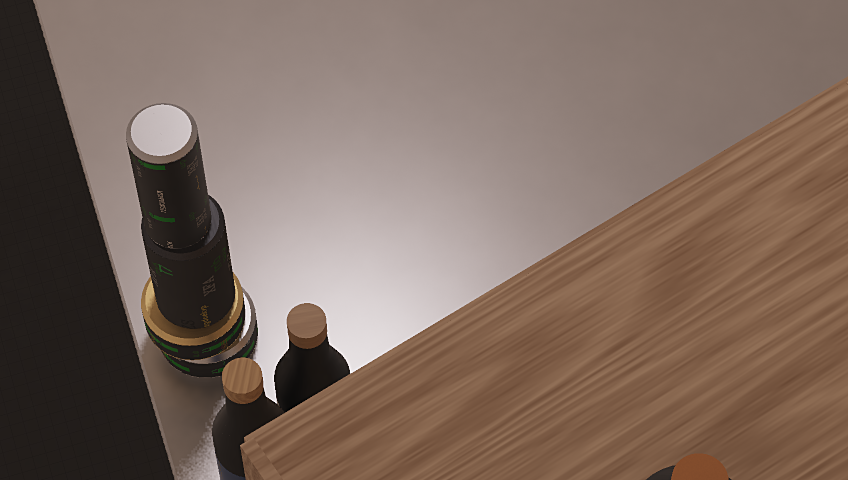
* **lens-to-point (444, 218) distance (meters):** 2.15
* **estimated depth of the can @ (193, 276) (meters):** 1.94
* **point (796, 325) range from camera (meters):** 1.56
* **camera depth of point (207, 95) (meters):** 2.22
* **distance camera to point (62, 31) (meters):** 2.26
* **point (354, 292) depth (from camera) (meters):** 2.12
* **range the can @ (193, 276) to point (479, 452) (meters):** 0.49
